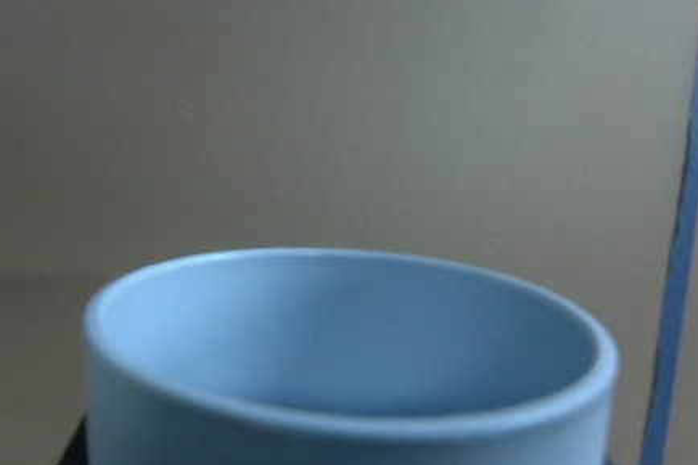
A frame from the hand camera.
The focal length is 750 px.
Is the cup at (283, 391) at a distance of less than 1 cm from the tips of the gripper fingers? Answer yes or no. no
